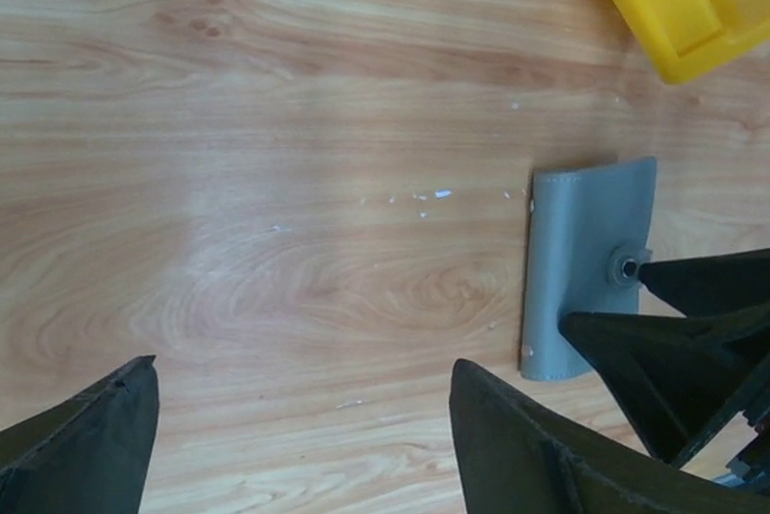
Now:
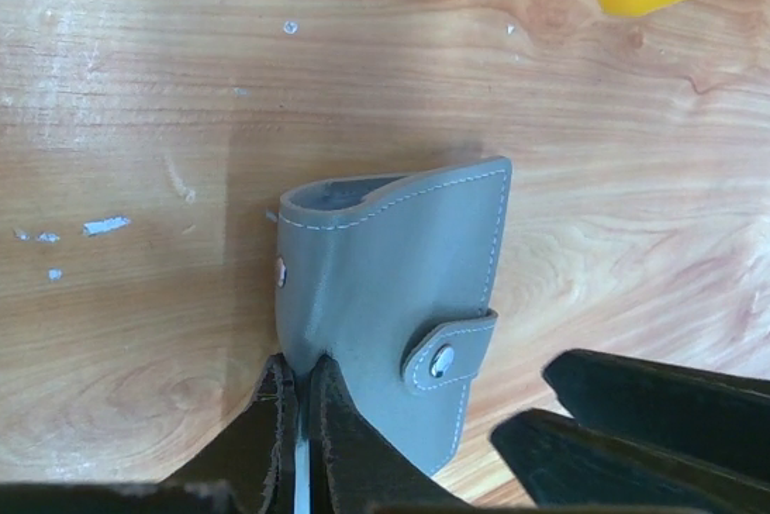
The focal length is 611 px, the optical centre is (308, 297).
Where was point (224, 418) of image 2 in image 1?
[483, 307]
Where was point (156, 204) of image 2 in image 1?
[462, 185]
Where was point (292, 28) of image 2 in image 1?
[515, 106]
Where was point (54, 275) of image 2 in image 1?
[423, 215]
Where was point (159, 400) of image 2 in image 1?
[456, 289]
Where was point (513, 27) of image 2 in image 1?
[618, 99]
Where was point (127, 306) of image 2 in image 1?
[448, 234]
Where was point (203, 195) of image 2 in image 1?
[479, 182]
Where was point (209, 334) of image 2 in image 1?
[479, 255]
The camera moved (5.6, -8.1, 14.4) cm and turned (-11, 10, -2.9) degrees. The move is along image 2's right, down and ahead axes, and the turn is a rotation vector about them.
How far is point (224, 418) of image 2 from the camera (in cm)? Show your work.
Same point in image 1: (483, 307)
Lens distortion: small
Corrected for the turn = (483, 307) rotated by (11, -10, 2.9) degrees = (376, 196)
Disparity in y = 196 - 418 = -222 px
Pixels from centre = 196 - 297 = -101 px
Depth = (focal length * move down - pixels from centre * move ahead) / disparity = (611 * (-8.1) - (-101) * 14.4) / (-222) = (-4949.1 - (-1454.4)) / (-222) = -3494.7 / (-222) = 15.7 cm
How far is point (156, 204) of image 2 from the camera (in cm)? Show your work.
Same point in image 1: (462, 185)
Lens distortion: small
Corrected for the turn = (462, 185) rotated by (11, -10, 2.9) degrees = (366, 69)
Disparity in x = 366 - 156 = 210 px
Pixels from centre = 366 - 308 = 58 px
Depth = (focal length * move right - pixels from centre * move ahead) / disparity = (611 * 5.6 - 58 * 14.4) / 210 = (3421.6 - 835.2) / 210 = 2586.4 / 210 = 12.3 cm
